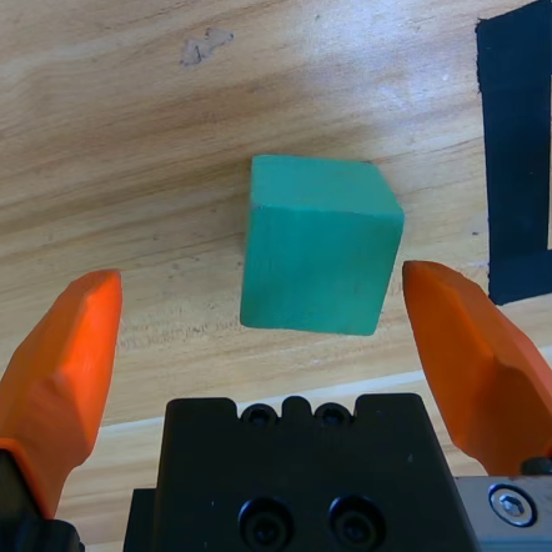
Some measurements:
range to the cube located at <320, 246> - 132 mm
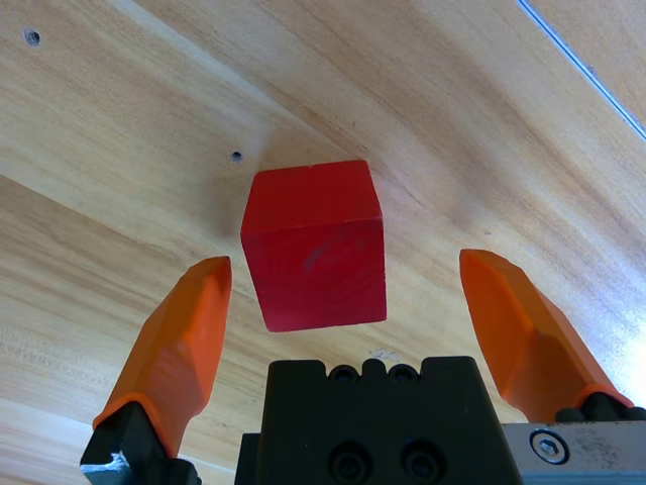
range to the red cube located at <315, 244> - 110 mm
